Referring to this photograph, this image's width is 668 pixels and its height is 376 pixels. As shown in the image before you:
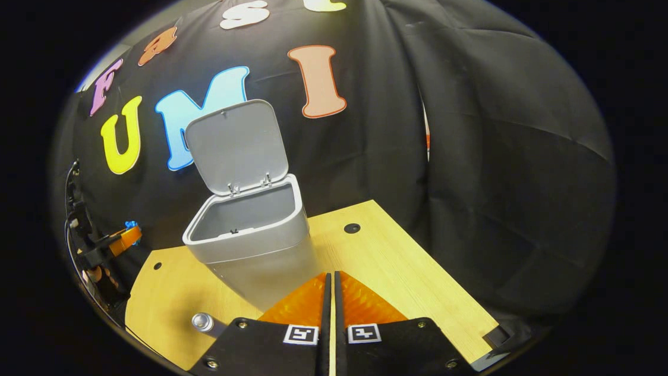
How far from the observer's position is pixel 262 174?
393 millimetres

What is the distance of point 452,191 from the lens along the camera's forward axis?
580 millimetres

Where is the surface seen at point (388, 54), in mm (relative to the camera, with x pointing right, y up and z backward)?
(205, 562, -516)

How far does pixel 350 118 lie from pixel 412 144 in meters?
0.25

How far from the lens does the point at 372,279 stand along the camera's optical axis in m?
0.41

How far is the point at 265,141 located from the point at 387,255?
0.44 metres

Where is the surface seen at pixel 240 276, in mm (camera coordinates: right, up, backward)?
(-157, -169, -262)

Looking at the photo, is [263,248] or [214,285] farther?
[214,285]

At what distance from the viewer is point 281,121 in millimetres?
572

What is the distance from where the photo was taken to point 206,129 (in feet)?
1.00

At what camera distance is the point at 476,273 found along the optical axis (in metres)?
0.52

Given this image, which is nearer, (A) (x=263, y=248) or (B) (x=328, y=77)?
(A) (x=263, y=248)

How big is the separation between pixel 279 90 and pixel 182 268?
0.83m

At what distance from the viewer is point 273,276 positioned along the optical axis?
274 mm

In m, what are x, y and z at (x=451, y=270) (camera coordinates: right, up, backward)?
(0.522, -0.407, -0.650)

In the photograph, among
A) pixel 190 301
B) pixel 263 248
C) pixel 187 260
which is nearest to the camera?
pixel 263 248

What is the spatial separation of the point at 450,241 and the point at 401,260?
1.164 ft

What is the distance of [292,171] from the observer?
2.152ft

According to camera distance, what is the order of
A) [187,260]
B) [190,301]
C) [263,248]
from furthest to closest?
[187,260] → [190,301] → [263,248]

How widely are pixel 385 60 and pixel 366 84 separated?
13.9cm

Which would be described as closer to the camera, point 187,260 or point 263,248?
point 263,248

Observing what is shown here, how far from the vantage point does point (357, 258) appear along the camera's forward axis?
1.617 feet

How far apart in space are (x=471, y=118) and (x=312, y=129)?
0.52 meters
